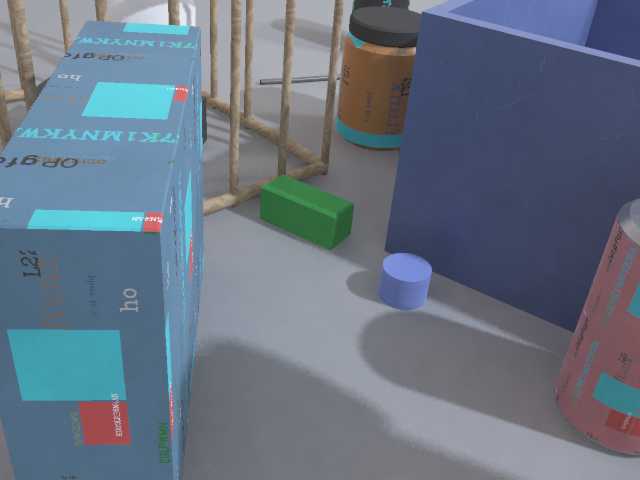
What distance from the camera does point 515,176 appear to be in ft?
1.386

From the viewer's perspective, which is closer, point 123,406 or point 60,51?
point 123,406

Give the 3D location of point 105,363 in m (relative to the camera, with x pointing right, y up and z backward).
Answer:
(-0.075, -0.043, -0.248)

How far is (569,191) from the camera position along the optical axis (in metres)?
0.407

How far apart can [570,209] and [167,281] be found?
10.29 inches

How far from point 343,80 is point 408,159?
0.622ft

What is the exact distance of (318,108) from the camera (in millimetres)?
710

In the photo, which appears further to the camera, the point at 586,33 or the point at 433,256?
the point at 586,33

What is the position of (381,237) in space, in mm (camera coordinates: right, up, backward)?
(45, 2, -520)

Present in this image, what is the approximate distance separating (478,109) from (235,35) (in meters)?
0.167

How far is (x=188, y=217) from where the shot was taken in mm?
334

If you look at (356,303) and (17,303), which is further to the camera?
(356,303)

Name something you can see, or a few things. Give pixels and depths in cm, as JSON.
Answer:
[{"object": "cylinder", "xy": [404, 281], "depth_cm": 43.8}, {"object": "jar", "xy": [376, 76], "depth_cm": 59.6}]

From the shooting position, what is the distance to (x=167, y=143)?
0.269 meters

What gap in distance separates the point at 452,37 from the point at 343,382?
20.7 centimetres

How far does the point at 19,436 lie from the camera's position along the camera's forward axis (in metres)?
0.265

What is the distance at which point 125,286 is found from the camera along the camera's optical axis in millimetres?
230

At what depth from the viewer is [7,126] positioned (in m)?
0.444
